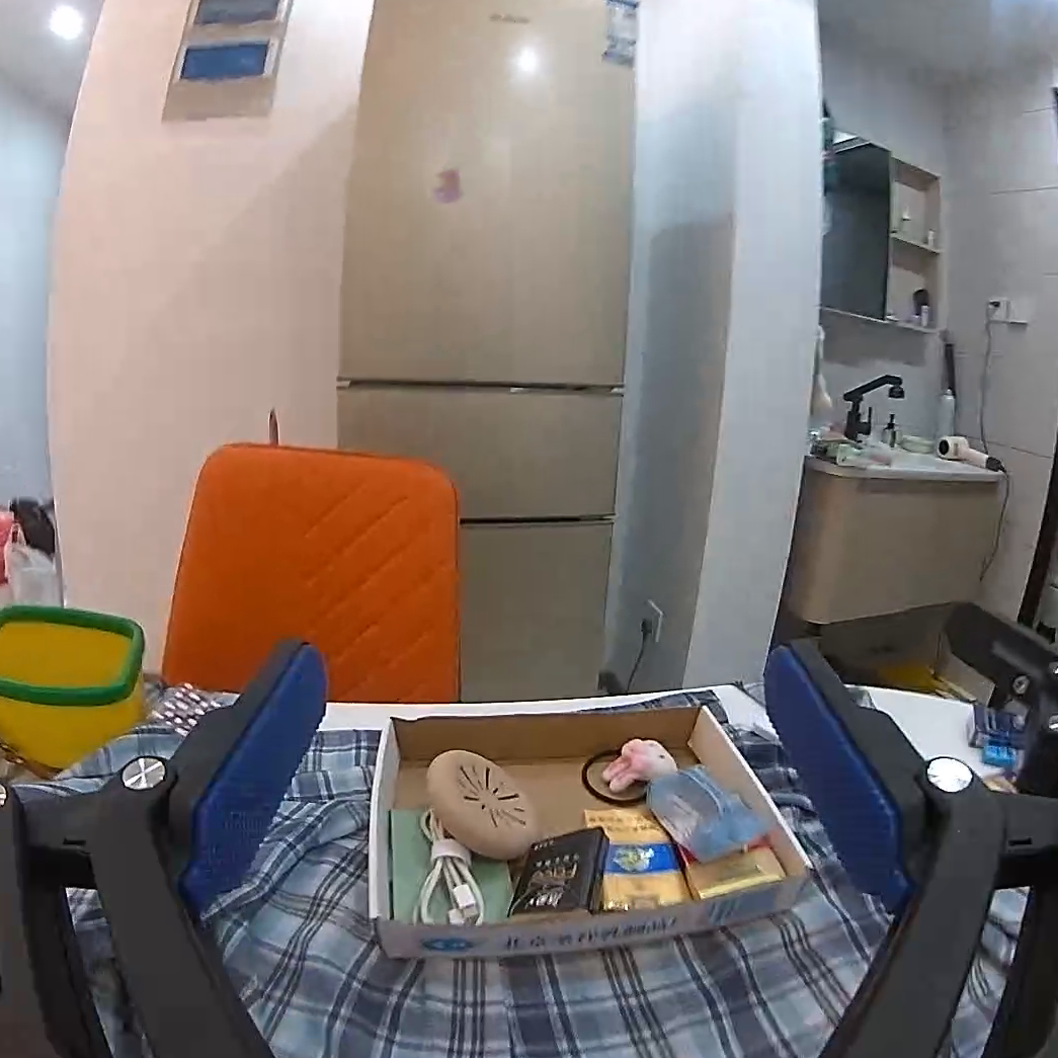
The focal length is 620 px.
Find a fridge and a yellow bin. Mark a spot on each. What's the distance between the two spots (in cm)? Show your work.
Fridge: pixel (487, 223), depth ≈ 102.7 cm
Yellow bin: pixel (26, 666), depth ≈ 33.3 cm
Offset in the image plane ≈ 65.6 cm
Depth offset = 102.7 − 33.3 = 69.4 cm
Total distance = √(offset in the image plane² + depth offset²) = √(65.6² + 69.4²) = 95.5 cm
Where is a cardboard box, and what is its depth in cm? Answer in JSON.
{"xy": [544, 753], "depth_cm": 43.2}
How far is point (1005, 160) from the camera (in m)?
1.531
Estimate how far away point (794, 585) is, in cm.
152.8
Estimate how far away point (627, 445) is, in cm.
178.7
